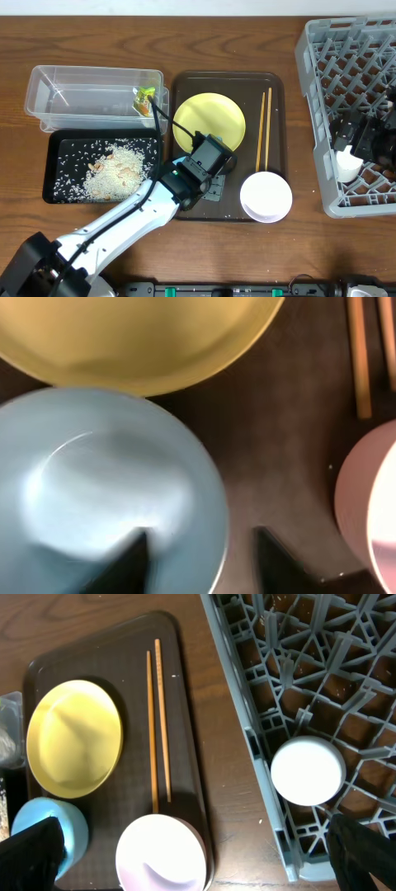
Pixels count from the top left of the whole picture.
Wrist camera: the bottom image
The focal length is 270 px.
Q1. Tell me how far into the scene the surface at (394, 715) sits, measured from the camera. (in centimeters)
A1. 29.6 cm

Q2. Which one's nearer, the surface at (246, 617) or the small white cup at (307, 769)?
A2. the small white cup at (307, 769)

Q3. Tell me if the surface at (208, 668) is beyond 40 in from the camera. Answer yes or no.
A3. no

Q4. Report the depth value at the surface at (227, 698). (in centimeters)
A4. 36.2 cm

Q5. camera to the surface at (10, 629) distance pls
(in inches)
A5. 19.9 in

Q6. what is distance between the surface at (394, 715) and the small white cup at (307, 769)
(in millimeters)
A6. 149 mm

